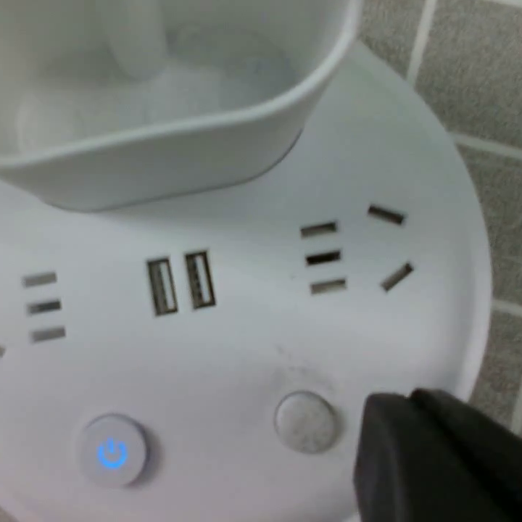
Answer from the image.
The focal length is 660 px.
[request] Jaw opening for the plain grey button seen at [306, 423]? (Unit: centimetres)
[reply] 1.4 centimetres
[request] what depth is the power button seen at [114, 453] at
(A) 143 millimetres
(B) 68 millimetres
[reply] (A) 143 millimetres
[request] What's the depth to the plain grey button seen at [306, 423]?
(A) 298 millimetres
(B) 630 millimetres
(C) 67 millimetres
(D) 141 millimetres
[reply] (D) 141 millimetres
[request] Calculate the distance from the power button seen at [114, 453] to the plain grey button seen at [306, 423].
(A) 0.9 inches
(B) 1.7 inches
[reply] (B) 1.7 inches
